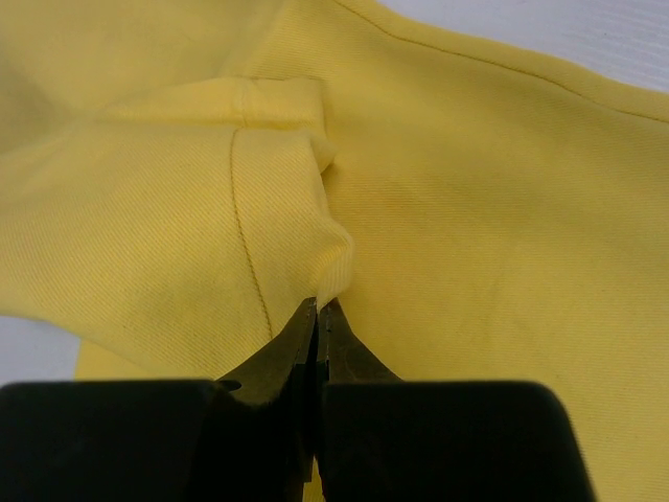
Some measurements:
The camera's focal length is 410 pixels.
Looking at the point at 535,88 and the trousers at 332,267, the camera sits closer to the trousers at 332,267.
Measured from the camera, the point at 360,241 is 204mm away.
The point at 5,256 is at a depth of 161mm.
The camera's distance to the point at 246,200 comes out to 156mm.
